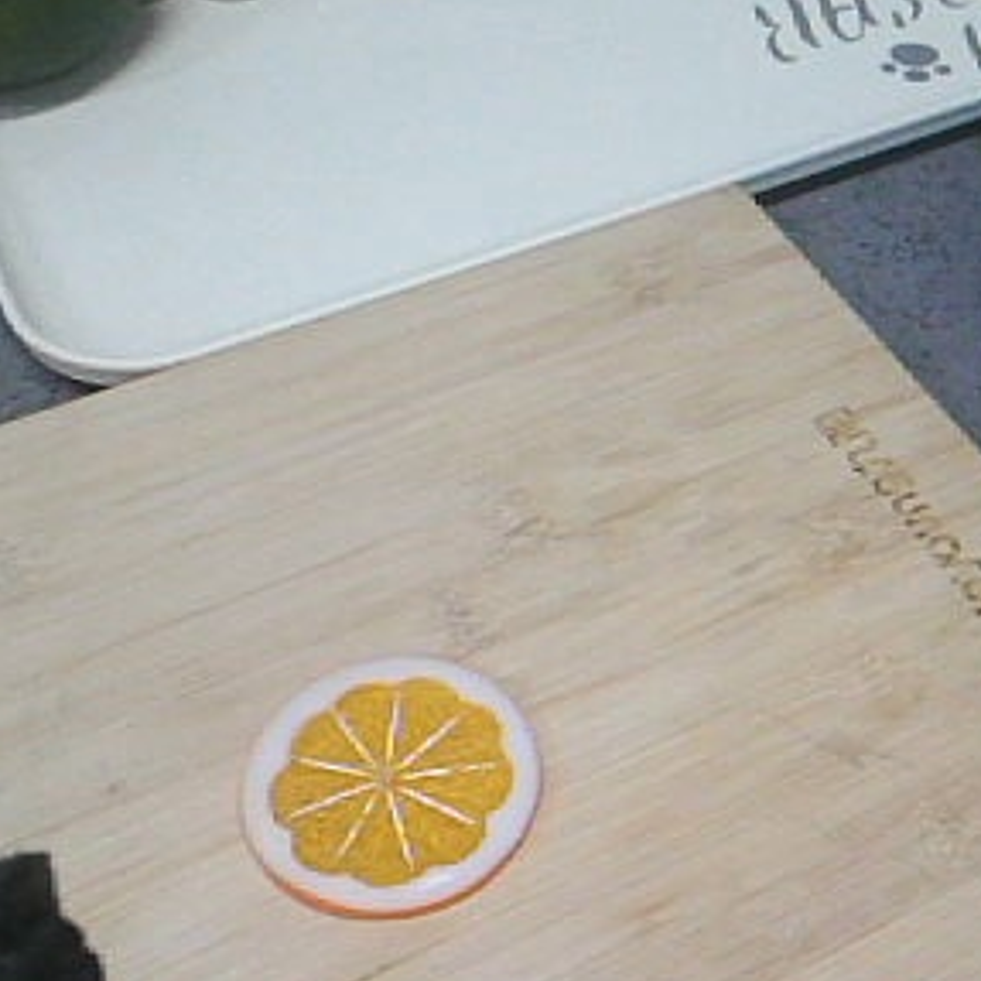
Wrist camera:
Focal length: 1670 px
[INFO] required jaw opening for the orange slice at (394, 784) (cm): 5.6
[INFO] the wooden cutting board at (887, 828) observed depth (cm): 32.8
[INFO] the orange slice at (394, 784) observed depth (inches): 12.8
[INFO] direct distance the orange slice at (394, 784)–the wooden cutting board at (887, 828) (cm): 9.6
